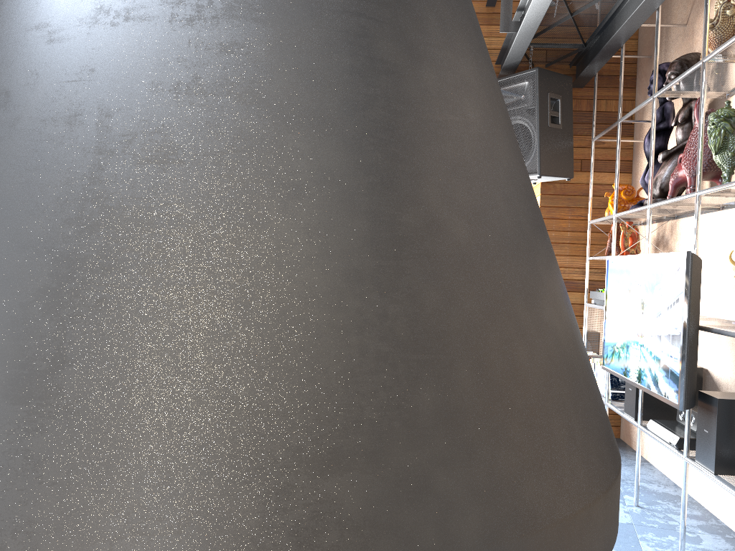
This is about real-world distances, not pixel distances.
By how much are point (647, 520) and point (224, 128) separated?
3.22 metres

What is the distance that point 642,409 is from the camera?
330cm

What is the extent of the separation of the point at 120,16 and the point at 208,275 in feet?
0.99

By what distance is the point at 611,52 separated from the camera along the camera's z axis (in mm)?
3914

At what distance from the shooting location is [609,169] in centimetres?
468

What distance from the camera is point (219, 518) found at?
50cm

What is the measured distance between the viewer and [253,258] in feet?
1.87

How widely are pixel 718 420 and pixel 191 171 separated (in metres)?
2.55

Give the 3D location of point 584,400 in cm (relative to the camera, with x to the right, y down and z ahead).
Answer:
(26, 15, 76)

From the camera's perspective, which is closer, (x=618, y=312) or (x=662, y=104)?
(x=618, y=312)

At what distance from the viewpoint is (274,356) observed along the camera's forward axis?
547 millimetres

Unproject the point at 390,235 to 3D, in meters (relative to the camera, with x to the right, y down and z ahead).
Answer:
(0.02, -0.04, 0.62)

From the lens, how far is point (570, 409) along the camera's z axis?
0.72 metres

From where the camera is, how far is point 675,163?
337 centimetres

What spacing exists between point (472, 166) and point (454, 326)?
0.67ft

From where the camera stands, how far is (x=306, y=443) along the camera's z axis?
20.9 inches

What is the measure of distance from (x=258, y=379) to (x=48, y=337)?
0.60 feet

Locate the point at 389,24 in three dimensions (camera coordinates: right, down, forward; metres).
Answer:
(0.02, -0.28, 0.72)

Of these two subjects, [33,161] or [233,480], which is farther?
[33,161]

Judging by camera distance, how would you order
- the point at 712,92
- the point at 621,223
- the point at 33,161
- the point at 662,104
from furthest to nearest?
the point at 621,223, the point at 662,104, the point at 712,92, the point at 33,161

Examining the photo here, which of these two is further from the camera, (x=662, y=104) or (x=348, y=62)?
(x=662, y=104)

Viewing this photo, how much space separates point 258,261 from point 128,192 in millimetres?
136

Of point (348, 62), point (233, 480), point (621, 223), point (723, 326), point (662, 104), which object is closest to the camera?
point (233, 480)
